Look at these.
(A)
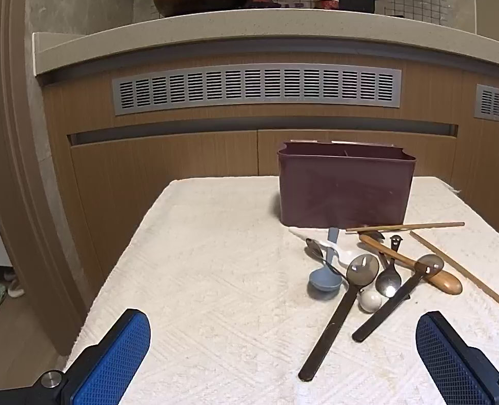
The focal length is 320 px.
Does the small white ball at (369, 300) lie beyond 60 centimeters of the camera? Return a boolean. False
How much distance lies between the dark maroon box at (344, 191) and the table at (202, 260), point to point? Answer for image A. ~20.2 centimeters.
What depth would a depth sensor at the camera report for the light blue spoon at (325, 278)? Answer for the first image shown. ~30.5 centimeters.
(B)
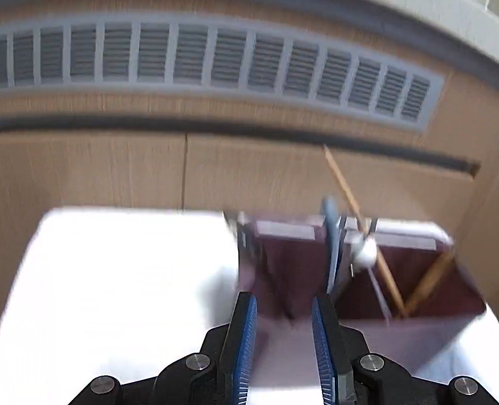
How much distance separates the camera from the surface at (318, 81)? ~31.0 centimeters.
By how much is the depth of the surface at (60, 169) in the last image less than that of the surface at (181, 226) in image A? 12.3 centimeters.
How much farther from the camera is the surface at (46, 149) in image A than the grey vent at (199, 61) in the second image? 34.9 centimeters.
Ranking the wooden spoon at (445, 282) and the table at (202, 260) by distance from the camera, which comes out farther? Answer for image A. The table.
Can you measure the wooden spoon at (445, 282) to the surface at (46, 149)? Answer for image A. ~80.8 centimeters.
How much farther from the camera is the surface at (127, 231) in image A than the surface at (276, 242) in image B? 50.9 centimeters.
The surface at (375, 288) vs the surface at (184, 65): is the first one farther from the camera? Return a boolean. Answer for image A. False
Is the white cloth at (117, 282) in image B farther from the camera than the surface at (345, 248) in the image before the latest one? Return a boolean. False
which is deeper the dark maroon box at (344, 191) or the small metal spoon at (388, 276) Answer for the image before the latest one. The dark maroon box.
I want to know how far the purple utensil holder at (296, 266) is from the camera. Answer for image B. ~22.9 centimeters.
